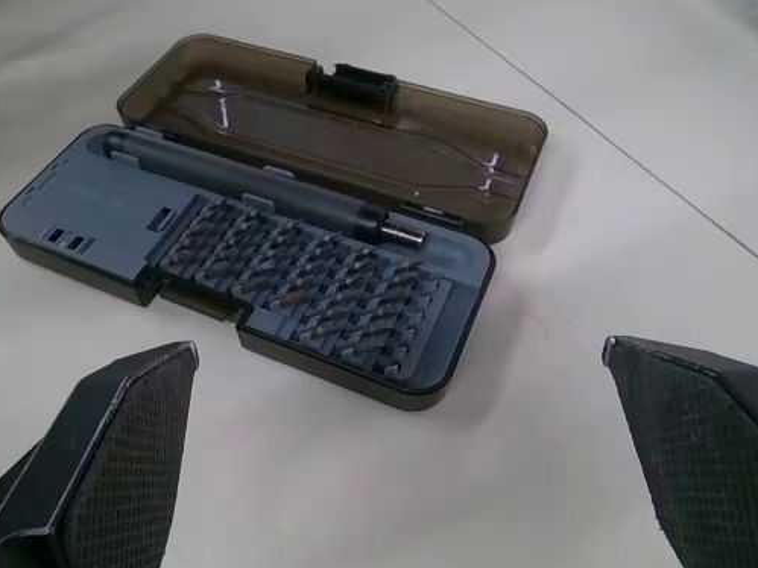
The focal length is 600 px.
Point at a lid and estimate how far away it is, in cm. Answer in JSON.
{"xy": [375, 137], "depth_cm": 30.1}
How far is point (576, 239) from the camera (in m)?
0.264
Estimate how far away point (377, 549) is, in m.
0.183
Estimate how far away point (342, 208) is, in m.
0.249
